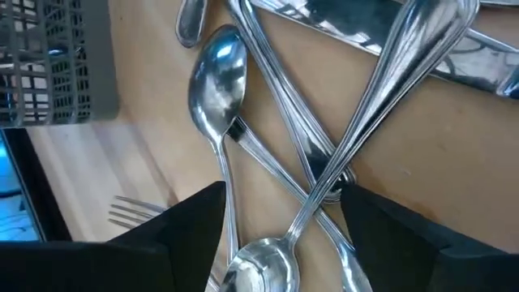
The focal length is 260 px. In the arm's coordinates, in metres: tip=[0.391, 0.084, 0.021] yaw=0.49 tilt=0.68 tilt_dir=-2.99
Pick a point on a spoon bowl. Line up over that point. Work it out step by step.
Spoon bowl: at (259, 264)
Spot straight below the gripper: (311, 182)
Error right in the picture: about -0.021 m
Error up in the picture: about -0.044 m
Picture right, in the arm's axes = (cos(yaw), sin(yaw)) = (cos(0.49), sin(0.49)) = (0.882, 0.471)
Picture up, in the arm's axes = (-sin(yaw), cos(yaw)) = (-0.471, 0.882)
Move = error right * picture right + error up * picture up = -0.021 * (0.882, 0.471) + (-0.044) * (-0.471, 0.882) = (0.002, -0.049) m
Target = tip + move = (0.391, 0.084) + (0.002, -0.049) = (0.393, 0.035) m
Length of the move = sqrt(0.002^2 + (-0.049)^2) = 0.049 m
Lined up before the move (within 0.02 m)? 0.049 >= 0.02, so no
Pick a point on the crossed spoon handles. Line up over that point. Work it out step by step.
Crossed spoon handles: at (325, 182)
Spot straight below the gripper: (311, 182)
Error right in the picture: about 0.007 m
Error up in the picture: about 0.001 m
Picture right, in the arm's axes = (cos(yaw), sin(yaw)) = (cos(0.49), sin(0.49)) = (0.882, 0.471)
Picture up, in the arm's axes = (-sin(yaw), cos(yaw)) = (-0.471, 0.882)
Move = error right * picture right + error up * picture up = 0.007 * (0.882, 0.471) + 0.001 * (-0.471, 0.882) = (0.006, 0.004) m
Target = tip + move = (0.391, 0.084) + (0.006, 0.004) = (0.397, 0.088) m
Length of the move = sqrt(0.006^2 + 0.004^2) = 0.007 m
Lined up before the move (within 0.02 m)? 0.007 < 0.02, so yes
